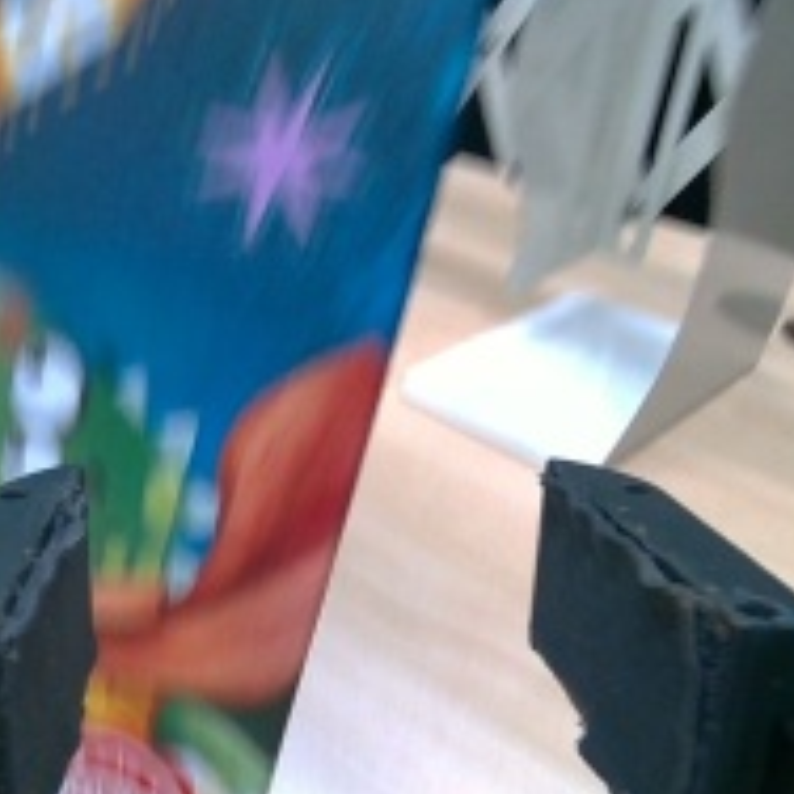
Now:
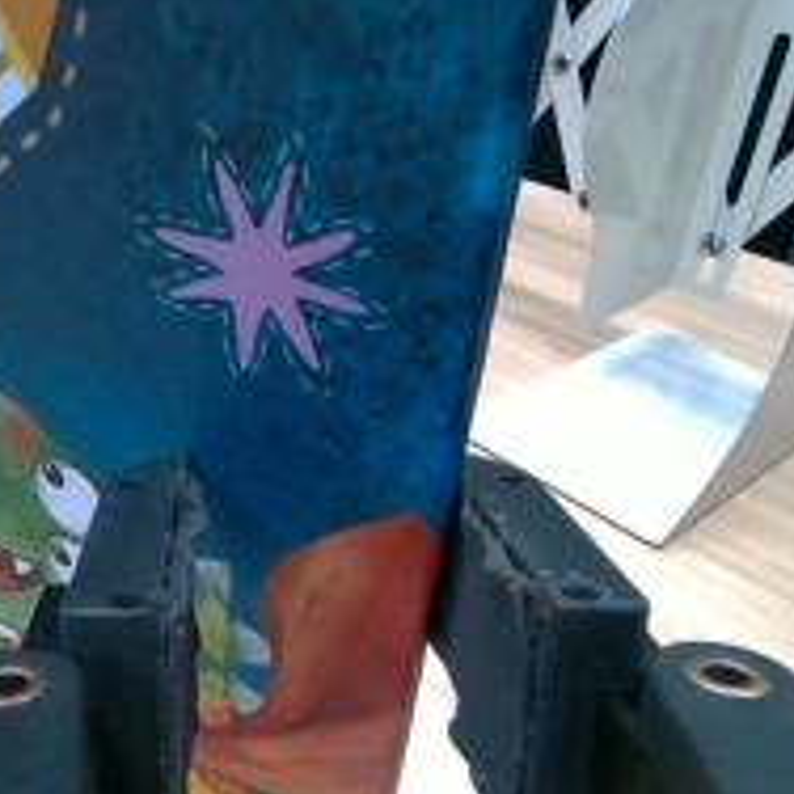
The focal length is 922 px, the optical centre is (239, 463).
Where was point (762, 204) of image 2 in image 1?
[675, 172]
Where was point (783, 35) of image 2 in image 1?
[686, 13]
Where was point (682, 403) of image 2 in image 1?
[608, 361]
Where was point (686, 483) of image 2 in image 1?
[613, 428]
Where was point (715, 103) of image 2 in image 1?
[629, 78]
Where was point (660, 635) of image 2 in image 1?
hidden
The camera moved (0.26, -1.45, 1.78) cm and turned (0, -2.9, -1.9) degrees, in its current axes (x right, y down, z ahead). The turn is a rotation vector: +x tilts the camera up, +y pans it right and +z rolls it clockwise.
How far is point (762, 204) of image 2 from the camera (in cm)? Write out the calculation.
Match in image 1: (675, 172)
Lens distortion: small
With the camera's turn undone = (675, 172) rotated by (0, 2.9, 1.9) degrees = (743, 180)
Disparity in y = 180 - 204 = -24 px
Pixels from centre = 180 - 463 = -283 px
Depth = (focal length * move down - pixels from centre * move ahead) / disparity = (922 * (-1.45) - (-283) * 1.78) / (-24) = (-1336.9 - (-503.74)) / (-24) = -833.16 / (-24) = 34.7 cm
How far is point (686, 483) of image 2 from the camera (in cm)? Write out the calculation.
Match in image 1: (613, 428)
Lens distortion: small
With the camera's turn undone = (613, 428) rotated by (0, 2.9, 1.9) degrees = (670, 441)
Disparity in y = 441 - 483 = -42 px
Pixels from centre = 441 - 463 = -22 px
Depth = (focal length * move down - pixels from centre * move ahead) / disparity = (922 * (-1.45) - (-22) * 1.78) / (-42) = (-1336.9 - (-39.16)) / (-42) = -1297.74 / (-42) = 30.9 cm
